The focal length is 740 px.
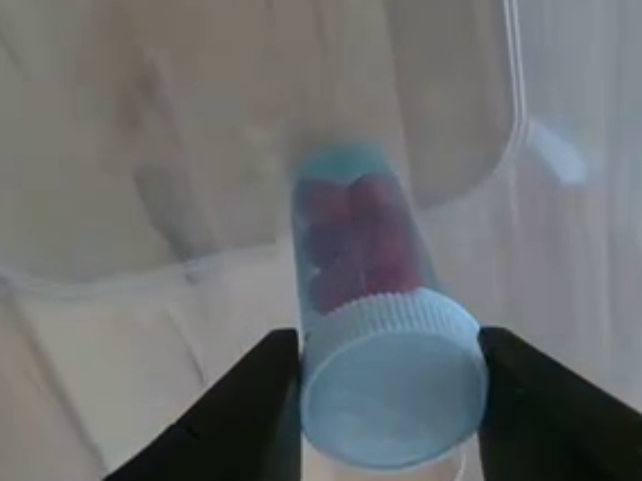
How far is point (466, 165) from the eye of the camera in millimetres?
157

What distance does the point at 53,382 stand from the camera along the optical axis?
0.581 feet

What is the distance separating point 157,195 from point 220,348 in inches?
1.69

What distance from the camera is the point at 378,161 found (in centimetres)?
15.1

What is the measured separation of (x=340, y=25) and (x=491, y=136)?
1.57 inches

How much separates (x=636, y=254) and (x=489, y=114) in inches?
2.09

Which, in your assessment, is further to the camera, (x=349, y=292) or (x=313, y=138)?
(x=313, y=138)

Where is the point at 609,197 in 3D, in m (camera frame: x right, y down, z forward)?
(0.065, -0.010, 0.163)

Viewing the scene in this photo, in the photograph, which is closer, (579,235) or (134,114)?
(134,114)

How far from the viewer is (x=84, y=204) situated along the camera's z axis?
154 mm

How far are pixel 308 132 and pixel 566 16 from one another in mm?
56

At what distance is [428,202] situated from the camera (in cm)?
16.0

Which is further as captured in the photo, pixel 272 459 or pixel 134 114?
pixel 134 114

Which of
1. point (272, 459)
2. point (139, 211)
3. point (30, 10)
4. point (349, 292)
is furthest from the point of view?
point (139, 211)

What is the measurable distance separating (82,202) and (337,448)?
0.275 ft

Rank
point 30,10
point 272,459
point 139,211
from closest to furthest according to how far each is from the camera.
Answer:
point 272,459 → point 30,10 → point 139,211

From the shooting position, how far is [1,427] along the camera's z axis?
183 mm

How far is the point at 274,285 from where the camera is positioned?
16.8 cm

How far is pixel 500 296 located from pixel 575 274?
18mm

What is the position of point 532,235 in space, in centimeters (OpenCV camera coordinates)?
(4.8, -0.1, 16.7)

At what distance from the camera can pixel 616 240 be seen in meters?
0.169

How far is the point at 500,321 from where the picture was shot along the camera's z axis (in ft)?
0.586

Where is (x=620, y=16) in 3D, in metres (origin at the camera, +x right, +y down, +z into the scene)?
(0.059, -0.044, 0.143)
